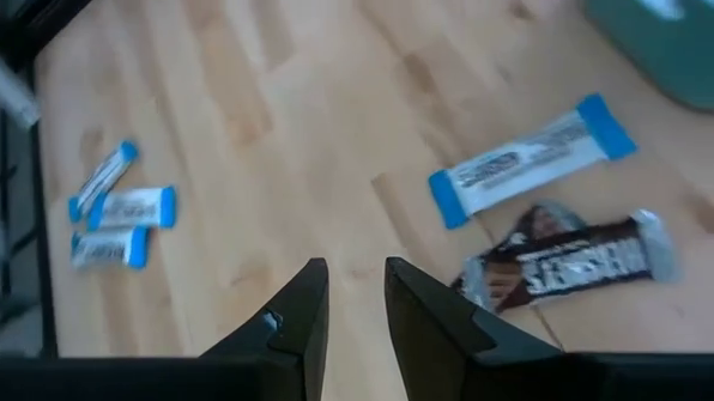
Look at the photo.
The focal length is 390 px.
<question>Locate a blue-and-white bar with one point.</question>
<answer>[534, 160]</answer>
